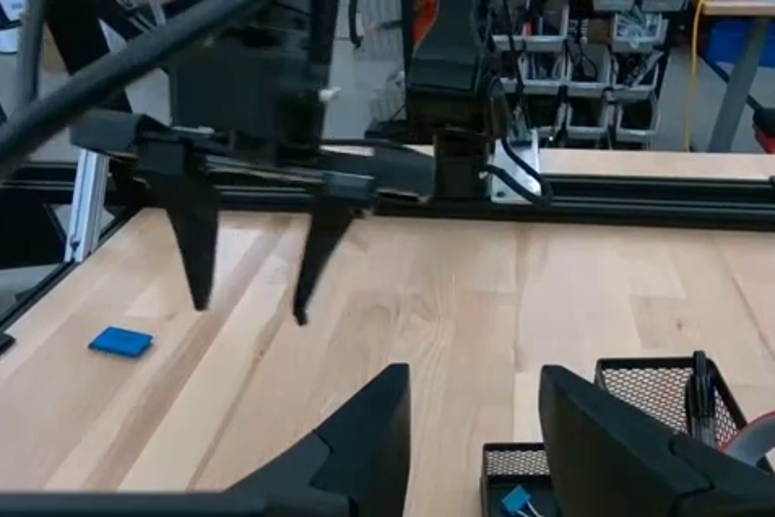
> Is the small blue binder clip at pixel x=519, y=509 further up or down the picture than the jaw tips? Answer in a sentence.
In the picture, the small blue binder clip at pixel x=519, y=509 appears further down.
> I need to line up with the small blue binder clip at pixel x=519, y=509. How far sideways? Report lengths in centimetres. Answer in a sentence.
Lining my fingers up with the small blue binder clip at pixel x=519, y=509 takes a sideways move of 4.3 centimetres to the right.
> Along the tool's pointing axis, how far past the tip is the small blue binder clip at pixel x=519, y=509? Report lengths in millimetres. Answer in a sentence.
Along where the gripper points, the separation between its tips and the small blue binder clip at pixel x=519, y=509 is 134 millimetres.
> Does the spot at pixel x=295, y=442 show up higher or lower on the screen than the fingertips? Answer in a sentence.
The spot at pixel x=295, y=442 is lower in the camera image.
